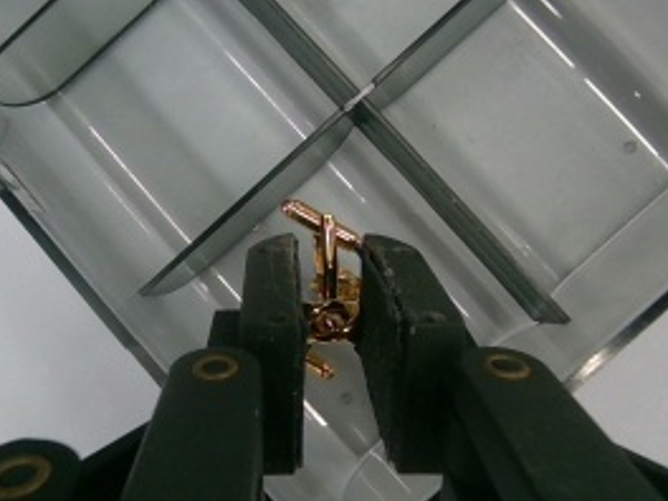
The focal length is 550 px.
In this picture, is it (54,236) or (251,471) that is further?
(54,236)

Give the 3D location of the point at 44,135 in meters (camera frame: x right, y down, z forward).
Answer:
(-0.072, -0.028, 0.131)

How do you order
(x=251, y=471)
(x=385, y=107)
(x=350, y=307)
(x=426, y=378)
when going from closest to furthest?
(x=251, y=471), (x=426, y=378), (x=350, y=307), (x=385, y=107)

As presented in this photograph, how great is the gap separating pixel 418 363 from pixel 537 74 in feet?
0.283

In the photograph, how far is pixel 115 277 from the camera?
0.429 ft

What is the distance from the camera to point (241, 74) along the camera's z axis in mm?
131

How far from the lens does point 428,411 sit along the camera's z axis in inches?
3.05

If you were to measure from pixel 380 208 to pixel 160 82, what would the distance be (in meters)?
0.061

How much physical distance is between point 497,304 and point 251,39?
8.4cm

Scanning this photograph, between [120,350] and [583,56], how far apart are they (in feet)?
0.425

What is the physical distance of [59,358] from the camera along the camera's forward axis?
0.430 ft

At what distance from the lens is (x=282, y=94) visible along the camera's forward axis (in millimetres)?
130

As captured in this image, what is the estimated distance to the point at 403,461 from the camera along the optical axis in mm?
80

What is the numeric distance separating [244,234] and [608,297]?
78 millimetres

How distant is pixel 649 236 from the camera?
0.124m

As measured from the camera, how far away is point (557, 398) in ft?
0.220

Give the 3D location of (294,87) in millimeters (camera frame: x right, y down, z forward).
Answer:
(-9, -38, 130)

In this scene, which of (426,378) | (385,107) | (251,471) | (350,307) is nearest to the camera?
(251,471)

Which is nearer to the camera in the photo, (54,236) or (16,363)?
(54,236)

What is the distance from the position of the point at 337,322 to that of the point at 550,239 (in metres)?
0.057

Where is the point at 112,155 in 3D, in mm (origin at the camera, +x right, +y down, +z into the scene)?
(-54, -23, 131)

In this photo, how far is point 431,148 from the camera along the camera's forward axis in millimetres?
130
